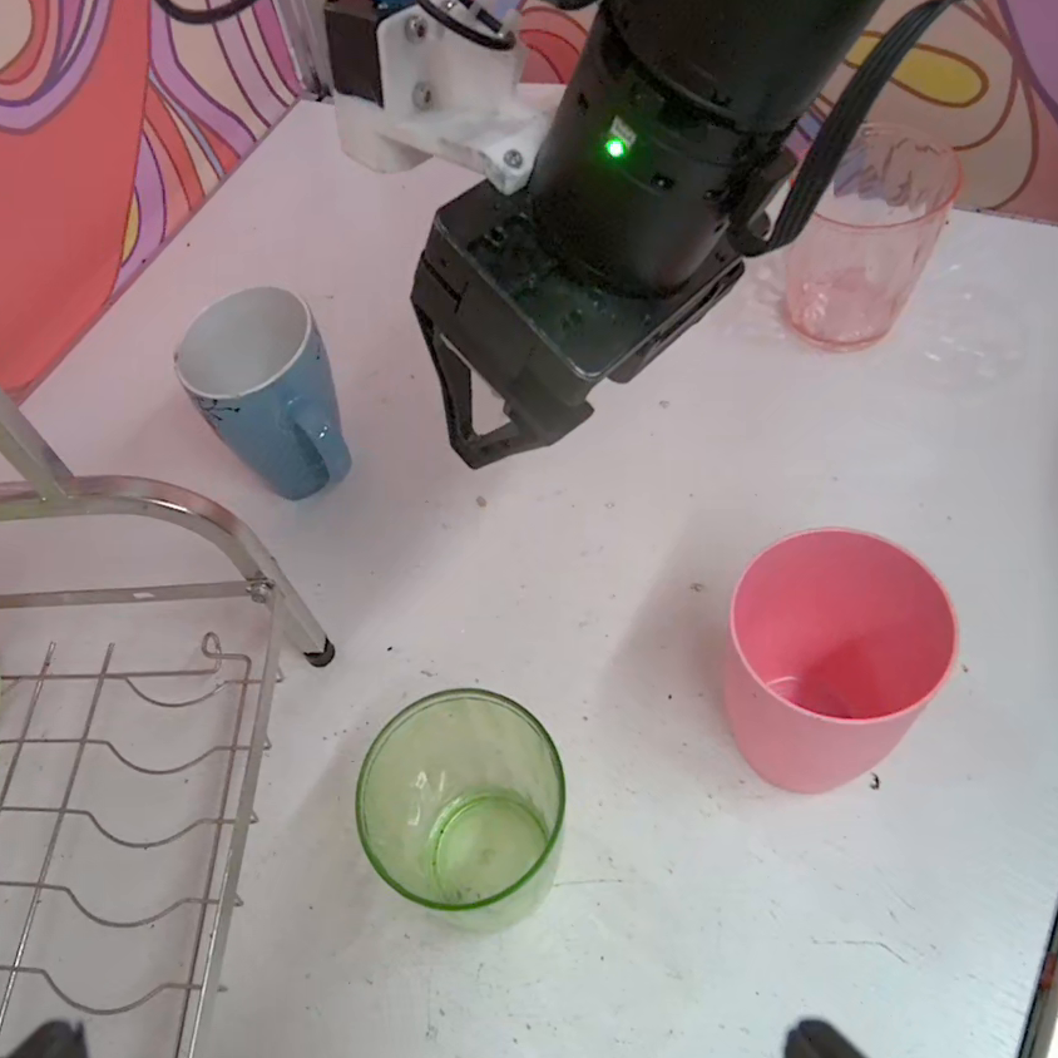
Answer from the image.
In a left-right flipped copy of this picture, which side would the blue mug be on relative to the pinkish cup, left or right?
a: right b: left
a
Counting sideways only, which of the pinkish cup or the blue mug sits farther from the left side of the frame?
a: the blue mug b: the pinkish cup
b
